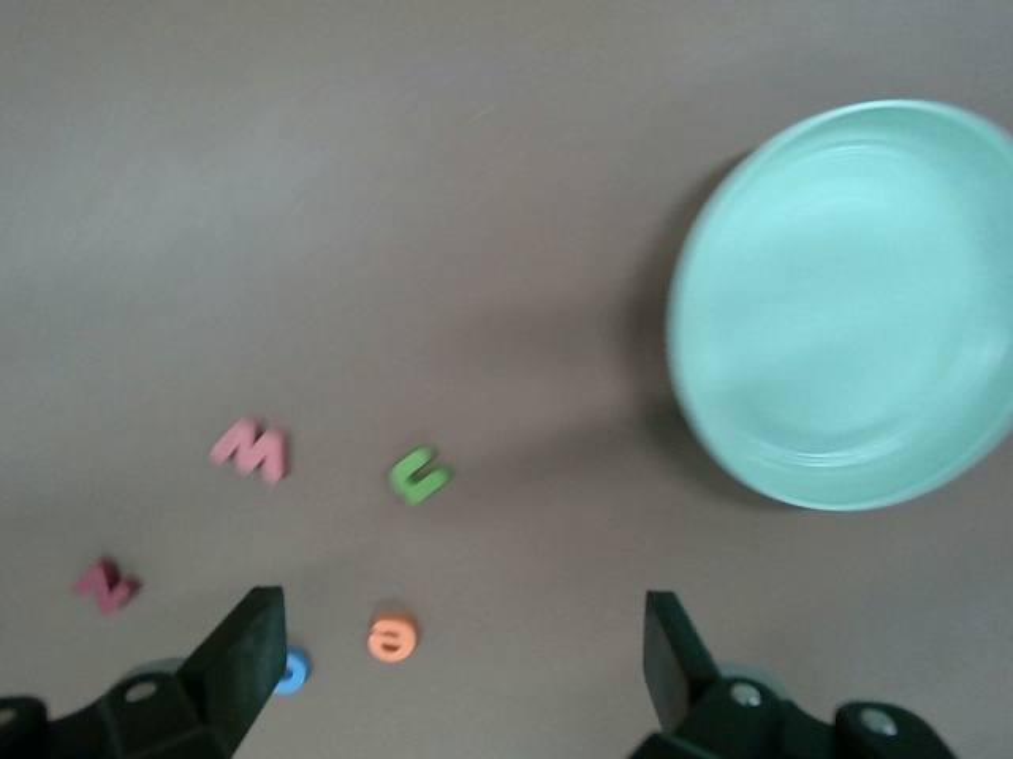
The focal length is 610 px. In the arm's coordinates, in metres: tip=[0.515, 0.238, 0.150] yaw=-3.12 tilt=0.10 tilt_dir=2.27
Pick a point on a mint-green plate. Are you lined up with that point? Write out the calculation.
Mint-green plate: at (842, 304)
Where the gripper would land: (467, 438)
Gap right in the image ≈ 0.195 m
Gap up in the image ≈ 0.067 m
Image right, in the arm's axes = (cos(yaw), sin(yaw)) = (cos(-3.12), sin(-3.12)) = (-1.000, -0.022)
Image up, in the arm's axes = (-sin(yaw), cos(yaw)) = (0.022, -1.000)
Move = gap right × image right + gap up × image up = 0.195 × (-1.000, -0.022) + 0.067 × (0.022, -1.000) = (-0.194, -0.071) m
Target = tip + move = (0.515, 0.238) + (-0.194, -0.071) = (0.321, 0.167) m
Distance to move = √((-0.194)² + (-0.071)²) = 0.207 m
Lined up (within 0.02 m)? 0.207 ≥ 0.02, so no
